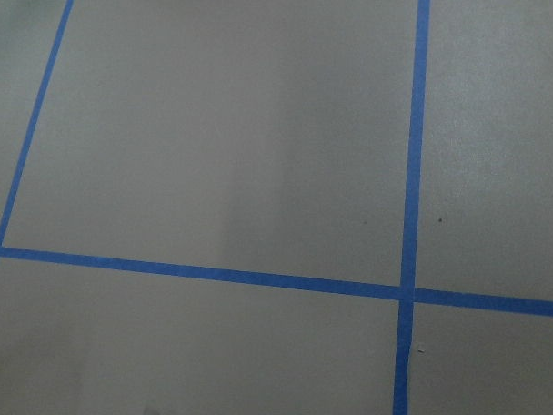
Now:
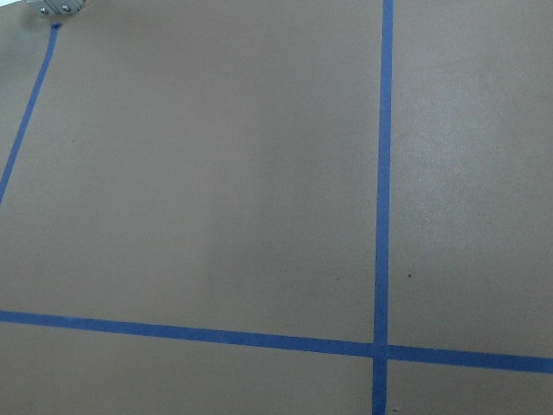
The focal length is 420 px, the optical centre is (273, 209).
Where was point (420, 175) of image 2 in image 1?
[456, 117]
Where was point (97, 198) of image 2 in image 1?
[123, 142]
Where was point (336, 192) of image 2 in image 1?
[367, 135]
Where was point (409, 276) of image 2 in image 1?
[440, 220]
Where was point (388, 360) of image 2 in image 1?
[415, 303]
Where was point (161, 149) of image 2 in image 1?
[186, 92]
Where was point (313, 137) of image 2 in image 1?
[343, 78]
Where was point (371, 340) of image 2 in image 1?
[398, 283]
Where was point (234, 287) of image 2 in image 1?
[260, 229]
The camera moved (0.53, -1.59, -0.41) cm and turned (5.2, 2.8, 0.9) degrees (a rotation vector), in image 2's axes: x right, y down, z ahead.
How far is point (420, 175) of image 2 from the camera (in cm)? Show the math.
Same point in image 1: (456, 117)
Lens distortion: small
Corrected for the turn = (456, 117) rotated by (-5.2, -2.8, -0.9) degrees = (428, 155)
Disparity in y = 155 - 175 = -20 px
Pixels from centre = 155 - 209 = -54 px
Depth = (focal length × move down - pixels from centre × move ahead) / disparity = (420 × (-1.59) - (-54) × (-0.41)) / (-20) = (-667.8 - 22.14) / (-20) = -689.94 / (-20) = 34.5 cm
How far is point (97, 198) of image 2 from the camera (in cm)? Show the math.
Same point in image 1: (123, 142)
Lens distortion: small
Corrected for the turn = (123, 142) rotated by (-5.2, -2.8, -0.9) degrees = (100, 182)
Disparity in y = 182 - 198 = -16 px
Pixels from centre = 182 - 209 = -27 px
Depth = (focal length × move down - pixels from centre × move ahead) / disparity = (420 × (-1.59) - (-27) × (-0.41)) / (-16) = (-667.8 - 11.07) / (-16) = -678.87 / (-16) = 42.4 cm
